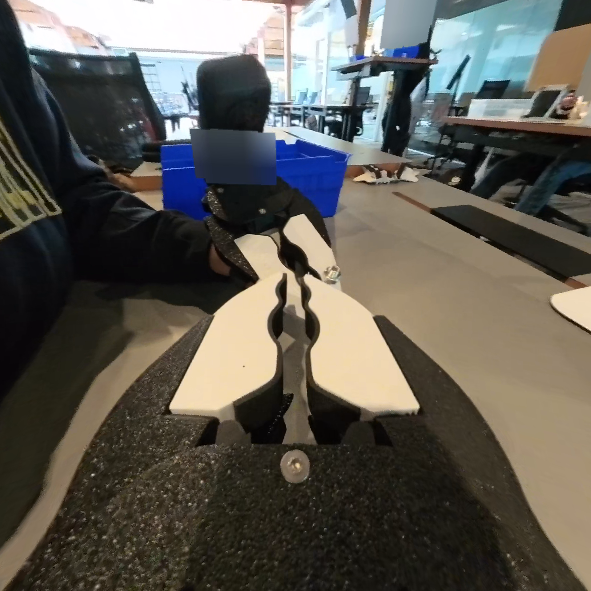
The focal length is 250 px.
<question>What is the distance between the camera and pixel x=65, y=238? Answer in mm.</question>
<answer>238 millimeters</answer>
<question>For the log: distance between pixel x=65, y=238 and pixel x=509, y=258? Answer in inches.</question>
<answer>20.9 inches</answer>
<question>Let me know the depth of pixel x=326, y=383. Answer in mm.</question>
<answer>69 millimeters</answer>
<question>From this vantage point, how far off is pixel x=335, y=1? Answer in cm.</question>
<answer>459.3 centimeters</answer>
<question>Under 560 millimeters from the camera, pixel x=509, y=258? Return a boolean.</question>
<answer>true</answer>
